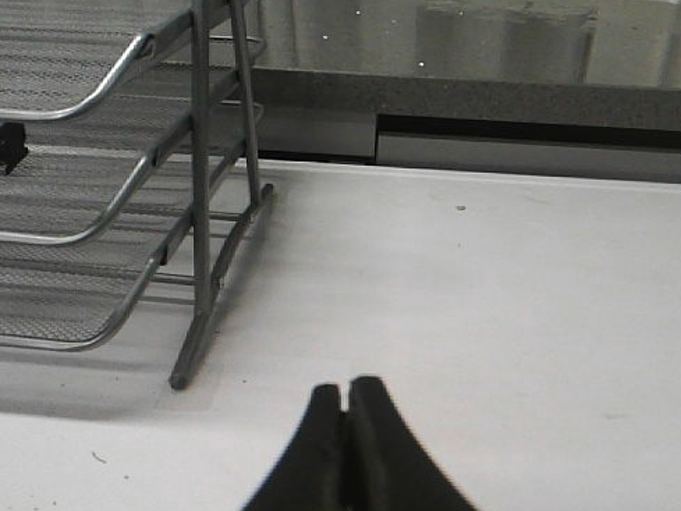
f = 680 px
Q: From this vantage point, how far off is pixel (504, 238)?
1) 1798 millimeters
2) 1011 millimeters
3) 569 millimeters
A: 3)
Q: Would pixel (297, 386) be more than 800 millimeters from the camera in this shot?
1) No
2) Yes
A: 1)
Q: Is it more than 210 millimeters from the camera to pixel (457, 276)?
1) Yes
2) No
A: 1)
Q: Determine whether pixel (513, 164) is positioned farther from the camera than pixel (61, 102).
1) Yes
2) No
A: 1)
Q: Give the depth of pixel (304, 362) relative to the camera.
1) 256 millimeters
2) 418 millimeters
A: 2)
Q: Please report the distance between the lens and pixel (308, 332).
1) 245 millimeters
2) 446 millimeters
A: 2)
